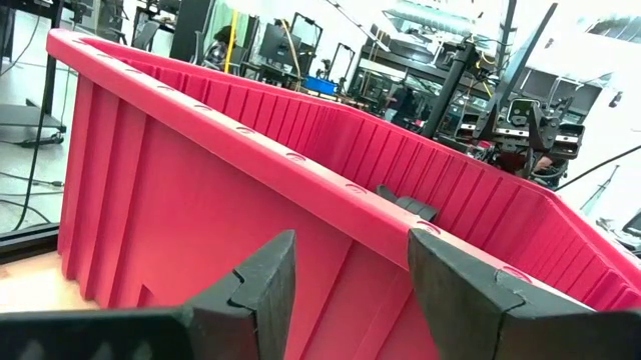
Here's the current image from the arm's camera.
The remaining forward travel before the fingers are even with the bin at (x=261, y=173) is 1.9 inches.
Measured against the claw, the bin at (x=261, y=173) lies left.
